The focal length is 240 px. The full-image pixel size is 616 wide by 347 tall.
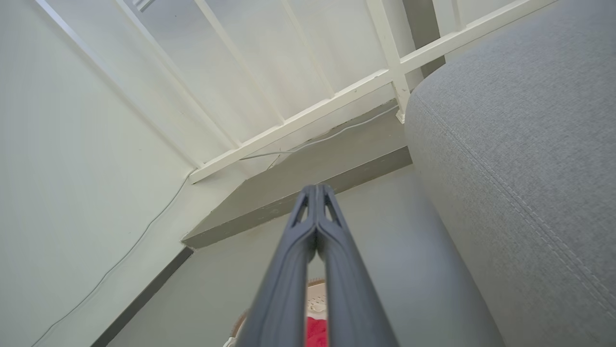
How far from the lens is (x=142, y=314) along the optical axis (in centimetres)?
86.0

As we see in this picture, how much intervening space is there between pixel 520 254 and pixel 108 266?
110.9 cm

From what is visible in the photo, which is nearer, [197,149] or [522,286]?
[522,286]

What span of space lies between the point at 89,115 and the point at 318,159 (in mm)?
754

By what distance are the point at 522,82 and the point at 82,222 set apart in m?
1.121

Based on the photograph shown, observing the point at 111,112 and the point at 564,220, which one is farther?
the point at 111,112

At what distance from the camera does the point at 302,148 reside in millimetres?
1006

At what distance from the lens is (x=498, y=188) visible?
21.3 cm

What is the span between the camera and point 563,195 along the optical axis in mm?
165

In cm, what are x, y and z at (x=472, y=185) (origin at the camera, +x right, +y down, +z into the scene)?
(17.2, 1.3, 24.3)

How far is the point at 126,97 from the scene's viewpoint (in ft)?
2.445

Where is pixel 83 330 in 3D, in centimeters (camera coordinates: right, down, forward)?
(-79.8, 55.9, 78.3)

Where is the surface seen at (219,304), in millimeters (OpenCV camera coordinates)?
(-268, 399, 706)

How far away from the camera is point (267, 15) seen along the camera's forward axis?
0.768 m

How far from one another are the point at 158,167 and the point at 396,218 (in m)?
0.829

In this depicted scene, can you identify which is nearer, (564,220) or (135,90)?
(564,220)

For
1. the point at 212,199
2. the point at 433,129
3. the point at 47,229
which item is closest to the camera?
the point at 433,129

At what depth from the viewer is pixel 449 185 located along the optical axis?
291 millimetres

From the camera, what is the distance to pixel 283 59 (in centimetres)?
85.6

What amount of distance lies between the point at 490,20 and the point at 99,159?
3.992 ft

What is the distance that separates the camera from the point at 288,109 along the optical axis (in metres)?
0.941

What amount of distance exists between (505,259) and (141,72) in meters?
1.017

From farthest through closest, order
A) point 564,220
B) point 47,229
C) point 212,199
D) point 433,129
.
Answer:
point 212,199 > point 47,229 > point 433,129 > point 564,220
